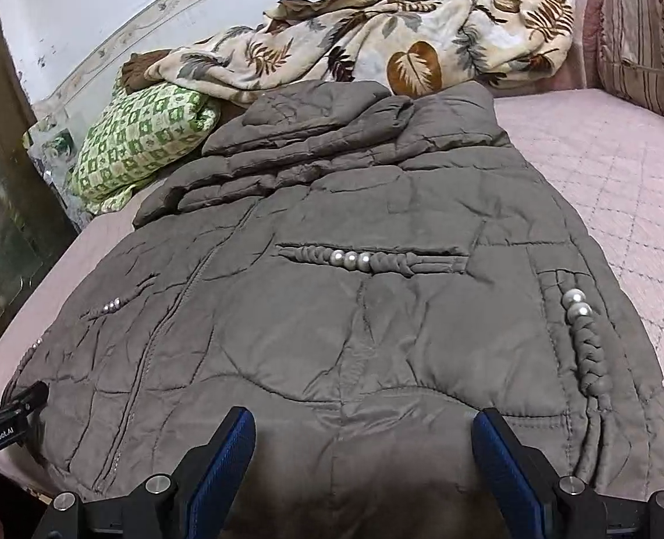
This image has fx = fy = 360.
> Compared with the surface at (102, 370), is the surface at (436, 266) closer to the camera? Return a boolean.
True
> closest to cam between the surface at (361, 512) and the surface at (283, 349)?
The surface at (361, 512)
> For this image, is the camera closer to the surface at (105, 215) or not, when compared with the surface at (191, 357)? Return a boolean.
False
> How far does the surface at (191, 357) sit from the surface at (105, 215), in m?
~0.887m
